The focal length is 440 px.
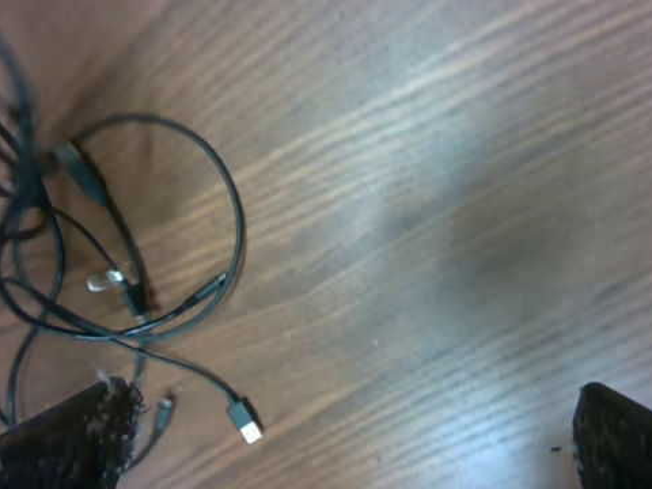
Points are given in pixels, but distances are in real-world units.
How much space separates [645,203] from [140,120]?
1.051 feet

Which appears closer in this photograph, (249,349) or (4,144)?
(249,349)

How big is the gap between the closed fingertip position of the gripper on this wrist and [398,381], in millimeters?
212

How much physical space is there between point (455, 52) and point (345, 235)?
0.127m

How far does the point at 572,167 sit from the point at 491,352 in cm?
12.3

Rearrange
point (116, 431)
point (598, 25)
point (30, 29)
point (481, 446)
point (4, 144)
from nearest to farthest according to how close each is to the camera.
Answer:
point (116, 431), point (598, 25), point (481, 446), point (30, 29), point (4, 144)

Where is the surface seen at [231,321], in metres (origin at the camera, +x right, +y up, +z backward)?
(-0.066, -0.055, -0.321)

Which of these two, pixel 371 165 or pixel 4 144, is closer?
pixel 371 165

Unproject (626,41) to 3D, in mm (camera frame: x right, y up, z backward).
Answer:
(161, 109, -220)

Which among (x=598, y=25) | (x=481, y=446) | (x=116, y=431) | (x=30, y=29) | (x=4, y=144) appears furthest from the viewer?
(x=4, y=144)

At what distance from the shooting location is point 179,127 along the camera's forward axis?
301mm

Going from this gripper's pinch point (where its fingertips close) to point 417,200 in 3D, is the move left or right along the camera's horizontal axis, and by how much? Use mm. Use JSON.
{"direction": "right", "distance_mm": 49}

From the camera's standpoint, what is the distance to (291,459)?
1.085 feet

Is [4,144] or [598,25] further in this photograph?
[4,144]

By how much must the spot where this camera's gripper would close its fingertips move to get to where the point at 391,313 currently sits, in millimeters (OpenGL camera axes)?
(36, -11, -192)

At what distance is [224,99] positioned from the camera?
28.9cm

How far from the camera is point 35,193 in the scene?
34.5 cm

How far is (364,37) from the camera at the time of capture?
10.13 inches

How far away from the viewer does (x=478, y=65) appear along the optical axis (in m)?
0.243

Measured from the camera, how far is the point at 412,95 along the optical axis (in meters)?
0.256

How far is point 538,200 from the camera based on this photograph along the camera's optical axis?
0.813ft

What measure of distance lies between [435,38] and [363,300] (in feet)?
0.543

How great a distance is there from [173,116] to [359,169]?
0.131 m

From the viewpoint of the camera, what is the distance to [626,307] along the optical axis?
9.66 inches

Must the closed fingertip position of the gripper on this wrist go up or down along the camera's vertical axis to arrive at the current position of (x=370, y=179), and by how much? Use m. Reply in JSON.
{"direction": "up", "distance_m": 0.074}

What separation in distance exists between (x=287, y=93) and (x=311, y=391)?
203mm

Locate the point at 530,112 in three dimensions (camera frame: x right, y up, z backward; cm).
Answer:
(11.6, 7.5, -24.0)
